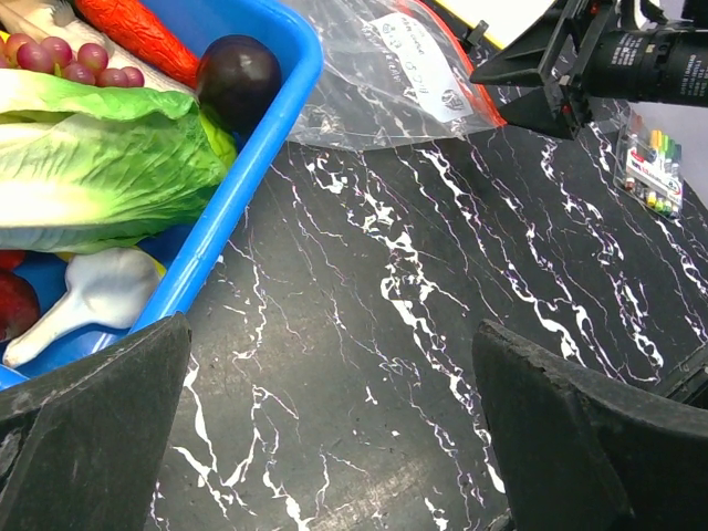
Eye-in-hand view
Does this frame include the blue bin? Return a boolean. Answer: true
